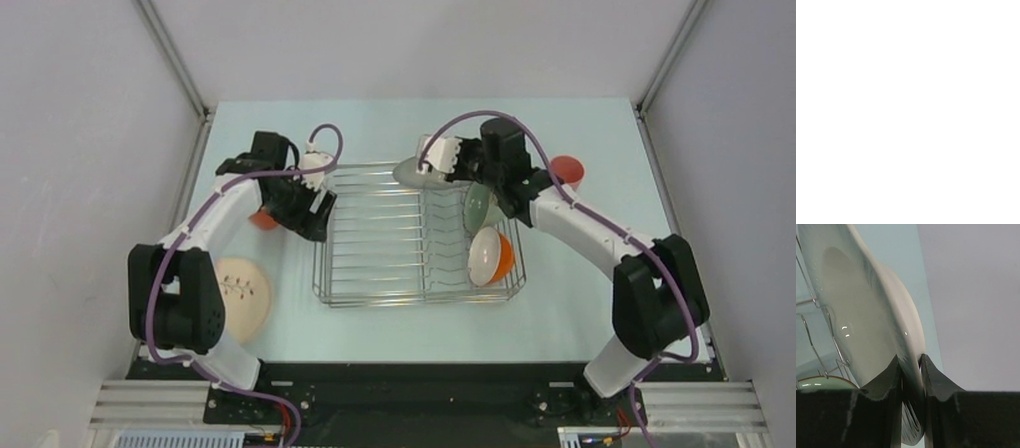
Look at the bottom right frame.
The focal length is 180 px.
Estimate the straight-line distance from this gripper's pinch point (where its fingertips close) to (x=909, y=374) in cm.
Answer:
4.2

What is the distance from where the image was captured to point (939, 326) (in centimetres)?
51.3

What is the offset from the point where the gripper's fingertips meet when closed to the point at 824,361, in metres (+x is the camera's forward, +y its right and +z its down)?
(0.158, -0.140, 0.025)

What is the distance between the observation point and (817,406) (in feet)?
0.11

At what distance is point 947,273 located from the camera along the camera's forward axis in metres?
0.45

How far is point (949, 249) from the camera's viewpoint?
0.43 metres

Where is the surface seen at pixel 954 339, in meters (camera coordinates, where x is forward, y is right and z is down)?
(0.498, 0.126, 0.010)

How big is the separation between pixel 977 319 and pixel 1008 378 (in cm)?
16.4

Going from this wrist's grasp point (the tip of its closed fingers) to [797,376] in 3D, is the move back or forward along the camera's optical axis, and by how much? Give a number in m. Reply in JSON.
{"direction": "forward", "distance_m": 0.126}

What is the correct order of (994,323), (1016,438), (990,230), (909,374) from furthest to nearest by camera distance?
(994,323), (990,230), (909,374), (1016,438)

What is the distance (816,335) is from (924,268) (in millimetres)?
319

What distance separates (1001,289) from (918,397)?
0.37m

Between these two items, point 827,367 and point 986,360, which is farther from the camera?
point 986,360

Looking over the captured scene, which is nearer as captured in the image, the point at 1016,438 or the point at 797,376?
the point at 1016,438

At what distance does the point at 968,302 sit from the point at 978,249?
0.12 meters

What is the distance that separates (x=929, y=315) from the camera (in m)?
0.52

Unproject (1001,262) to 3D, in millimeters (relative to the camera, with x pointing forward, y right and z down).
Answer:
(370, 191, -153)

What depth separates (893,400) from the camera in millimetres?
70

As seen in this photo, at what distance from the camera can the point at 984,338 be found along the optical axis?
44.5 centimetres

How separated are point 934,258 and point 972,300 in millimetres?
141

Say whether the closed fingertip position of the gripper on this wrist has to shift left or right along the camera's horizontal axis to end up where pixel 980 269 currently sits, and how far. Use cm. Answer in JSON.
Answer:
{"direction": "right", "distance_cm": 15.7}

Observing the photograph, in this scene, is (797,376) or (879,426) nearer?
(879,426)

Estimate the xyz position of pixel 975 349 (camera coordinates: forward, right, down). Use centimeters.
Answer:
(47.0, 17.3, 3.5)

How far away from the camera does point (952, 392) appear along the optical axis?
0.242ft

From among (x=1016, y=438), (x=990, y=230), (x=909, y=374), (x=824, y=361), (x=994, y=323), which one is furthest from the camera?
(x=994, y=323)

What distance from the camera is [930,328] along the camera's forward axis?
1.723 feet

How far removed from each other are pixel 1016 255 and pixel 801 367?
0.43 metres
